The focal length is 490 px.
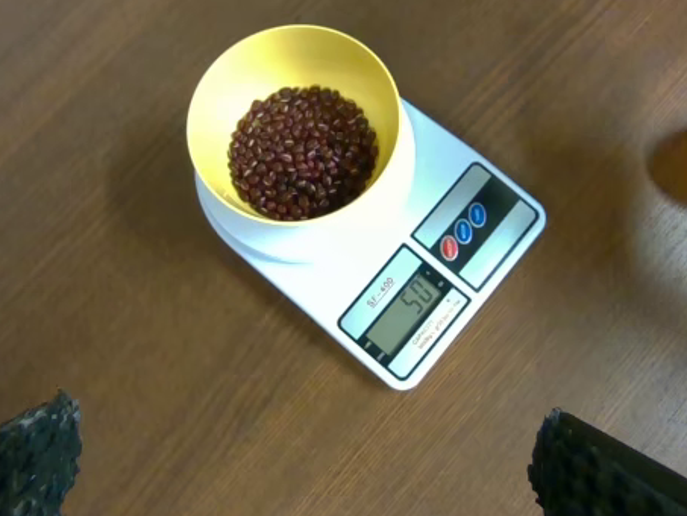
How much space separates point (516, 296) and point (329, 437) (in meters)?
0.152

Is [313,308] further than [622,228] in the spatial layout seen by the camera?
No

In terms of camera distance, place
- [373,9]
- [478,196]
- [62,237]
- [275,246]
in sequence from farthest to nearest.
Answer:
[373,9], [62,237], [478,196], [275,246]

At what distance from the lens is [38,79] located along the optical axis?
14.94 inches

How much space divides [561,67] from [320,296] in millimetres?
246

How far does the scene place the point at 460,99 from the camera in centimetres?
36.5

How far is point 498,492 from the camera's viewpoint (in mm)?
302

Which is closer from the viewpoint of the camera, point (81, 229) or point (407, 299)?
point (407, 299)

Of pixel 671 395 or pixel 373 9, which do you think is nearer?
pixel 671 395

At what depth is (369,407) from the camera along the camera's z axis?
315 mm

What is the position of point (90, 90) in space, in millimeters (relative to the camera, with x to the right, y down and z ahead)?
(-200, -132, 376)

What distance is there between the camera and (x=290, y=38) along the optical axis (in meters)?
0.287

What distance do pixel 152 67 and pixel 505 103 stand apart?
0.888 feet

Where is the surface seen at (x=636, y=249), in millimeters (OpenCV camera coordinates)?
(193, -5, 336)

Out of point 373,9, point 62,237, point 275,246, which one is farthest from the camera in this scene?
point 373,9

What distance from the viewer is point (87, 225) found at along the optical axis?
13.75 inches

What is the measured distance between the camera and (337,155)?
1.000 feet

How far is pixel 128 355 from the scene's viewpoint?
0.326 meters

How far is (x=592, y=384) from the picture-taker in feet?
1.037

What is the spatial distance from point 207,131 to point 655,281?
11.86 inches

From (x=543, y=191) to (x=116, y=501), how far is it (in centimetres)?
35.0

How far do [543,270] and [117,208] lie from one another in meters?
0.302

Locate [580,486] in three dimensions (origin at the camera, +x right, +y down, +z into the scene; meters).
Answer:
(0.041, 0.039, 0.086)
